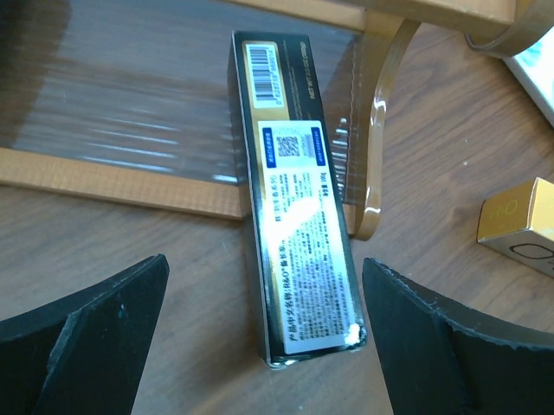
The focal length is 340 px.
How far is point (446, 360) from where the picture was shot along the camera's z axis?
0.075m

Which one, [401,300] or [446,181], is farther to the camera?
[446,181]

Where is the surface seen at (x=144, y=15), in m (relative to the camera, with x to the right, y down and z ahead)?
(-0.108, -0.153, 0.261)

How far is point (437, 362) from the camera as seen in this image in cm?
7.9

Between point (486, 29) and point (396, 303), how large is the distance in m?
0.093

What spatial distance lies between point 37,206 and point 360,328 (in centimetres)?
21.0

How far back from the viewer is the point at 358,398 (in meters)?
0.214

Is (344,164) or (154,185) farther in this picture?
(344,164)

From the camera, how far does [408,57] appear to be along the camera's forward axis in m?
0.297

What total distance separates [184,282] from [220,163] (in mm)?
85

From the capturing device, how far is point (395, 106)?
0.919 feet

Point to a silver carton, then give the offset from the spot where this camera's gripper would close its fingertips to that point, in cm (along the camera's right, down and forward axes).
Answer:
(299, 225), offset (1.7, -1.7, 2.4)

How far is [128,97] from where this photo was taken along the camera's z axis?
24.2cm

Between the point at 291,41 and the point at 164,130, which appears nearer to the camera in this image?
the point at 291,41

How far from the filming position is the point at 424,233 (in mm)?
253

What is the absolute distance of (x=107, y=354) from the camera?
97 millimetres

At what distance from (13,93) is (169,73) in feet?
0.343

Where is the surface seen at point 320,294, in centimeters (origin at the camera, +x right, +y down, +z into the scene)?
(1.8, 4.1, 16.3)
